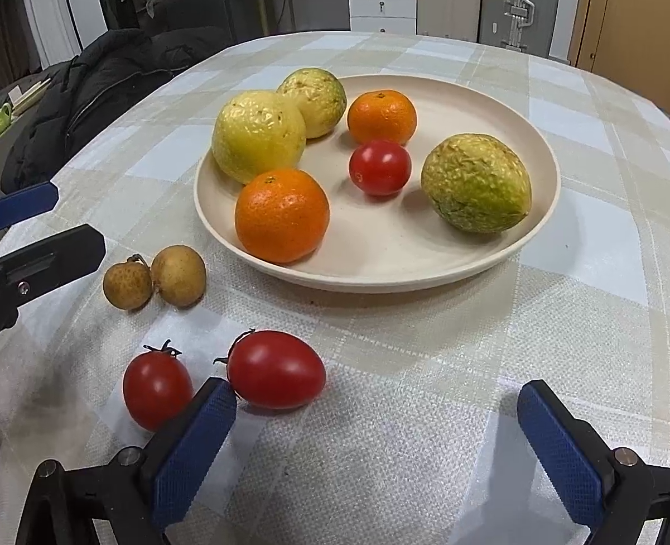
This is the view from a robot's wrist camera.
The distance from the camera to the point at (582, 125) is 227 millimeters.
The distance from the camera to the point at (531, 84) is 282 millimeters.
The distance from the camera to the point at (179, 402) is 109 millimeters.
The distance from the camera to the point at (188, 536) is 93 millimeters.
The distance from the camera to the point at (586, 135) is 216 millimeters.
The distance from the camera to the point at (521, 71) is 306 millimeters.
